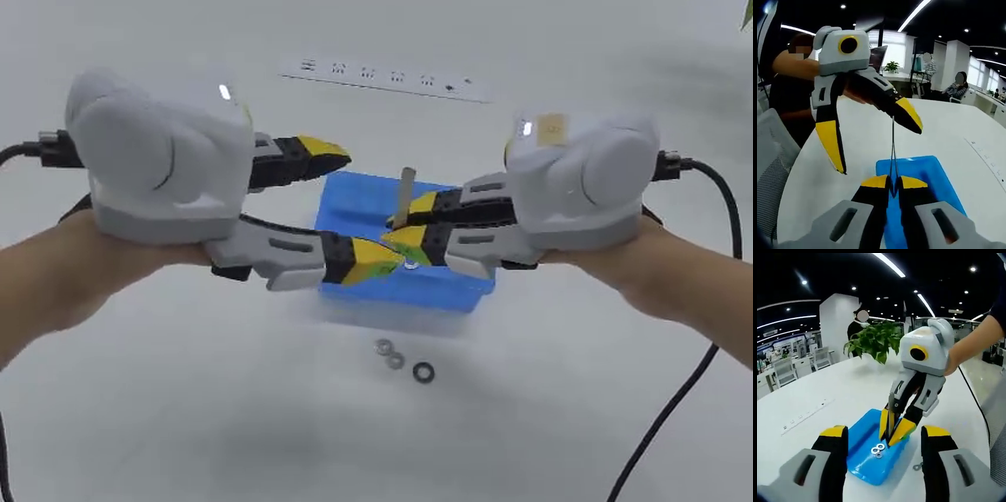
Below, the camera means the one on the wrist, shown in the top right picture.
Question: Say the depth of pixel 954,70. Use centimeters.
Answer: The depth is 301.9 centimeters.

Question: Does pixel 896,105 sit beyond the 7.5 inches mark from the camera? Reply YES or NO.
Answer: NO

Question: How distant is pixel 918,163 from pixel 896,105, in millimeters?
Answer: It comes to 135 millimeters.

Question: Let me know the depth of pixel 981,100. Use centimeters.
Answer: It's 205.5 centimeters away.

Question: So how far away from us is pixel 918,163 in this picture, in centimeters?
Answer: It's roughly 20.0 centimeters from the lens.

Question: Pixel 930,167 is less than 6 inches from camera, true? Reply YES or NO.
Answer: NO

